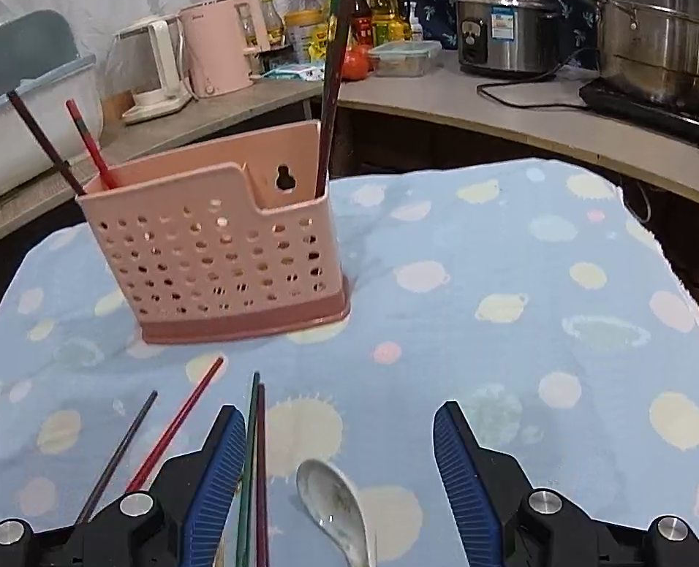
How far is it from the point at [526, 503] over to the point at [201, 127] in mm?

792

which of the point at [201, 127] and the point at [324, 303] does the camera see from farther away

point at [201, 127]

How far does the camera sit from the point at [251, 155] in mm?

338

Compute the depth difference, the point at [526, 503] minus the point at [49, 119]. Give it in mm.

-547

